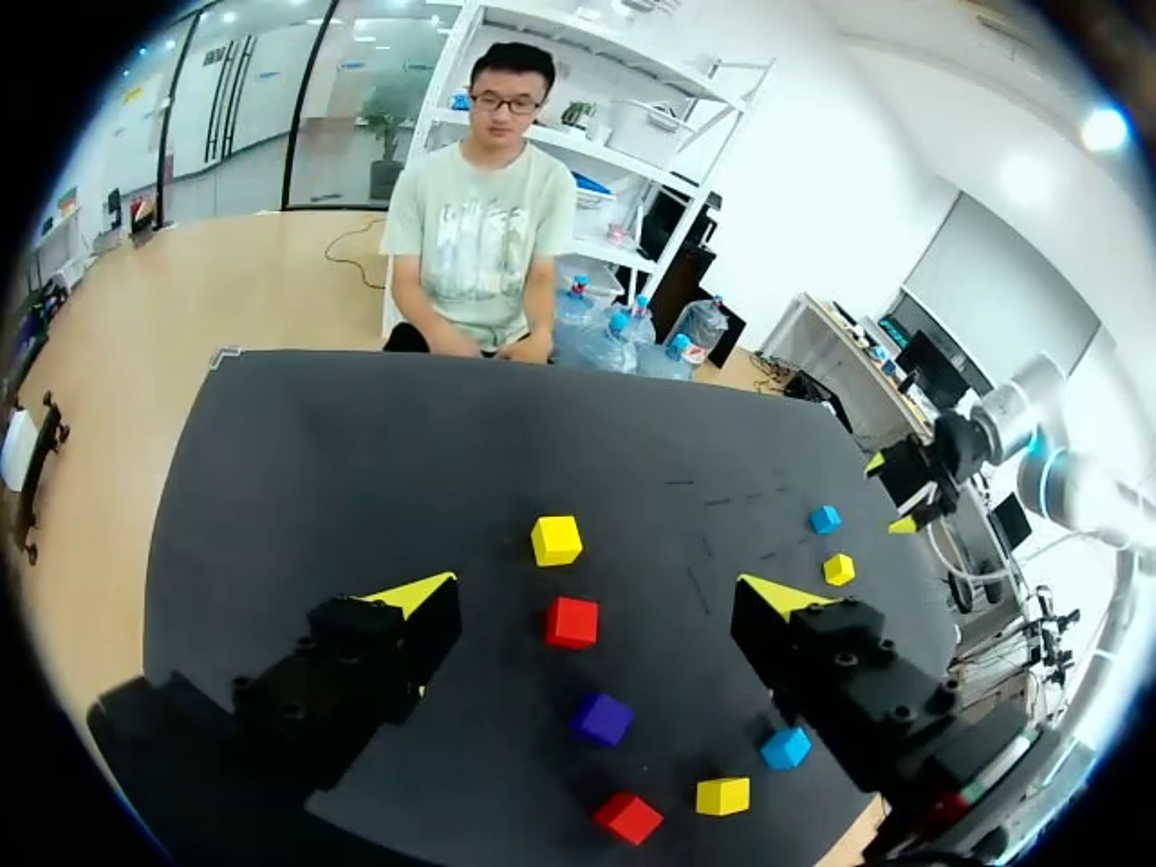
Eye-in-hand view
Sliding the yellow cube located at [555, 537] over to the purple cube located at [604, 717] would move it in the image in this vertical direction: down.
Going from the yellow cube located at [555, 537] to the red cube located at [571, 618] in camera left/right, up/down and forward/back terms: 1.4 centimeters to the right, 5.1 centimeters down and 3.8 centimeters back.
